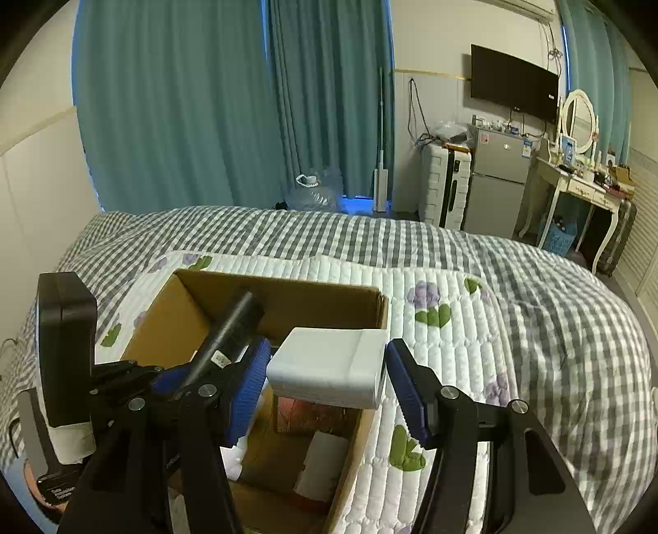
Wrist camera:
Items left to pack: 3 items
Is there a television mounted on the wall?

Yes, a flat black television is mounted on the far wall.

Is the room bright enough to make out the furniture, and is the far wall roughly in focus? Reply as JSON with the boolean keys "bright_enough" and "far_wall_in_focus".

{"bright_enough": true, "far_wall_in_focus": true}

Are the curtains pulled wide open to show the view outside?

No, the curtains are drawn closed.

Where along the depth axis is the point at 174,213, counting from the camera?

roughly 53 cm

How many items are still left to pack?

3 items

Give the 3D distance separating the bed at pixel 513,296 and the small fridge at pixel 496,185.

roughly 143 cm

